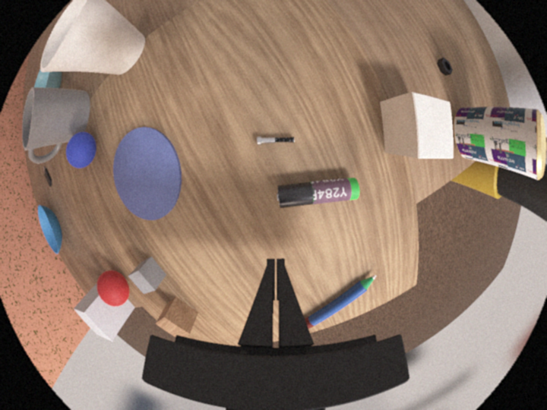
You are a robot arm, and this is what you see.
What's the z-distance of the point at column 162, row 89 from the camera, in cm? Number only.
12
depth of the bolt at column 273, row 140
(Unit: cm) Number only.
13
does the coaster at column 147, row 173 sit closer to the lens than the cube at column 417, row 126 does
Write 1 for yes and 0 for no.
0
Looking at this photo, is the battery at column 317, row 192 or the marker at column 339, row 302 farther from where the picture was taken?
marker
